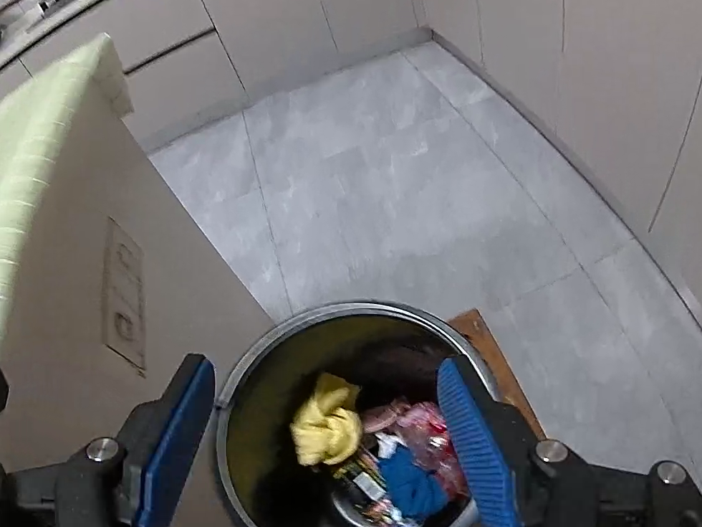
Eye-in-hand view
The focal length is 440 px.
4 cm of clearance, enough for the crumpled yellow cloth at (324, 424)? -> nope
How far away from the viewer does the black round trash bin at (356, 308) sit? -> 39.1 cm
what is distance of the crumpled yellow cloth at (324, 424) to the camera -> 44.5 cm
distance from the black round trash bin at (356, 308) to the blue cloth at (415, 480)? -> 20.5 cm
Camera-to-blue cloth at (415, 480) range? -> 41.2 cm
